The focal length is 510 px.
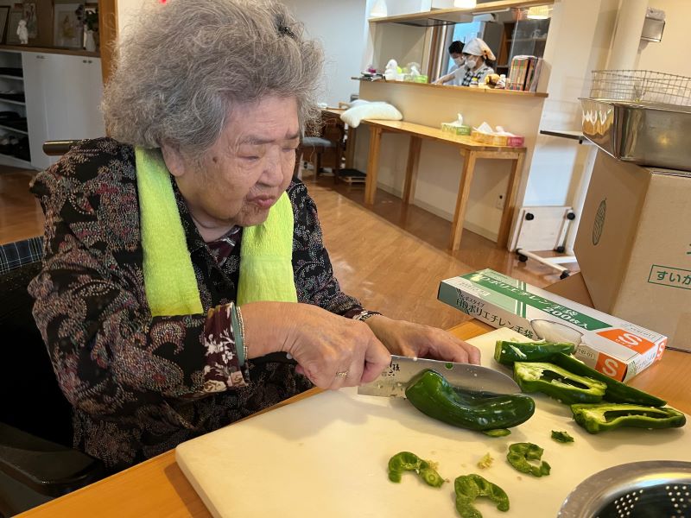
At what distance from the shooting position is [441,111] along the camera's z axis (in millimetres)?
4742

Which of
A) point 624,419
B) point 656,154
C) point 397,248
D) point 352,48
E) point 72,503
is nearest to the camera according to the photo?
point 72,503

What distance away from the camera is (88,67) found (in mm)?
4316

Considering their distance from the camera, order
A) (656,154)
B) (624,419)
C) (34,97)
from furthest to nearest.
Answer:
1. (34,97)
2. (656,154)
3. (624,419)

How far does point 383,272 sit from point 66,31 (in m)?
4.54

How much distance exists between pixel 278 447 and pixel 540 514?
314 mm

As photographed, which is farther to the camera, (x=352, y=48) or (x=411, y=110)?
(x=352, y=48)

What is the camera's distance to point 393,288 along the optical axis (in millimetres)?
3027

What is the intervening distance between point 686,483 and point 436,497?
0.84ft

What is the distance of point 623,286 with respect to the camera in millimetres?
1065

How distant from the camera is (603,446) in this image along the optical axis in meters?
0.71

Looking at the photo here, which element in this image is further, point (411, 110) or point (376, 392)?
point (411, 110)

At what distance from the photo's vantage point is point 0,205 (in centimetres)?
409

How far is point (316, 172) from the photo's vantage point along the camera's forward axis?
635 cm

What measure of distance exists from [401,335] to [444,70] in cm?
539

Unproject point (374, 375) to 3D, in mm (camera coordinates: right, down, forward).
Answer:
(42, 167, 737)

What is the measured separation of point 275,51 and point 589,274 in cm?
92

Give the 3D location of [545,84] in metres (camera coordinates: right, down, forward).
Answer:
(1.41, -1.24, 3.63)

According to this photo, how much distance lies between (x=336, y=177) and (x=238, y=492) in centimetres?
570

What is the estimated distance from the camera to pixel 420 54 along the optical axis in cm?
586

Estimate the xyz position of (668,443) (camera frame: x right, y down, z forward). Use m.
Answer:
(0.46, 0.26, 0.73)

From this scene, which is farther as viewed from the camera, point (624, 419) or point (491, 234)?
point (491, 234)

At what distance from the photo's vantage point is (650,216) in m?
1.01
